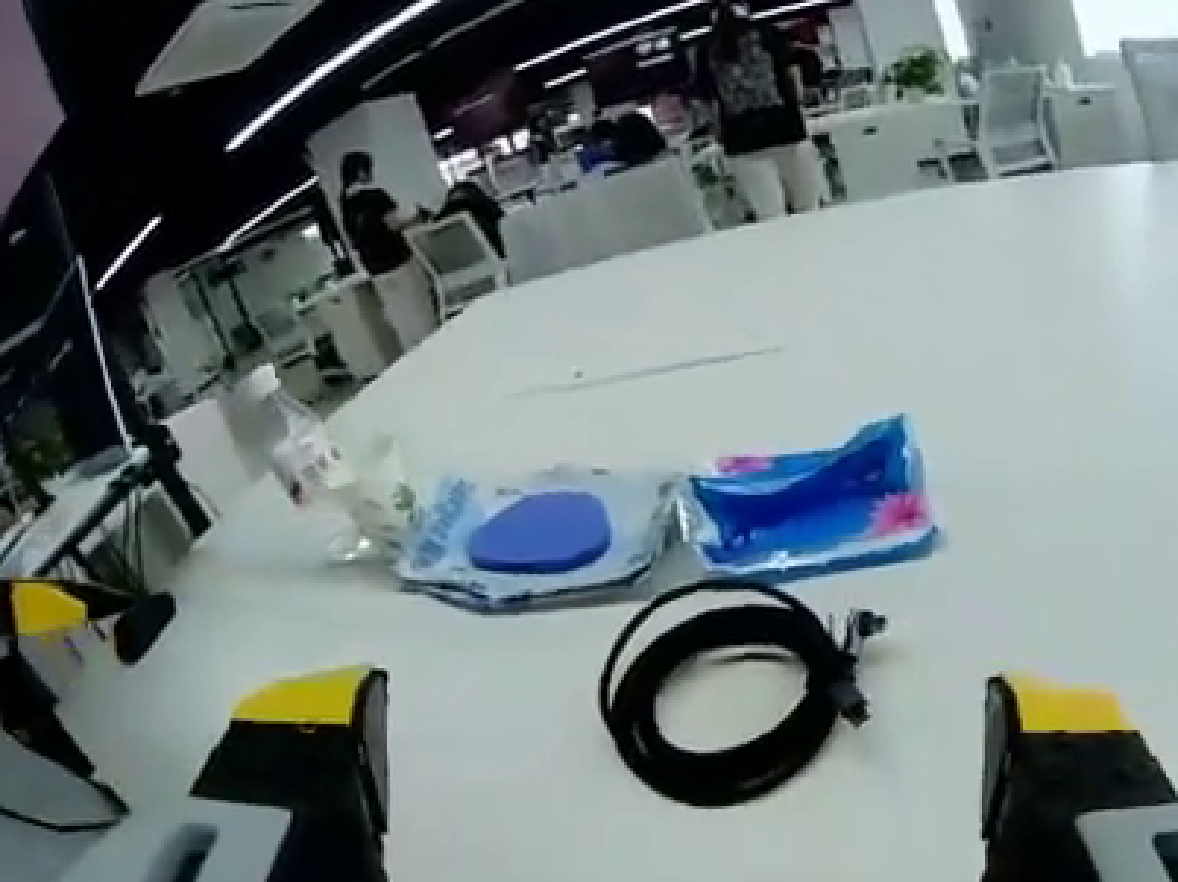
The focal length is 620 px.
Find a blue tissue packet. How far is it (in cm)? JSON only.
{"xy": [848, 505], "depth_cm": 33.9}
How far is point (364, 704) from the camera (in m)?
0.084
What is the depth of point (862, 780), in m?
0.201
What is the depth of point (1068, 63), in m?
3.055
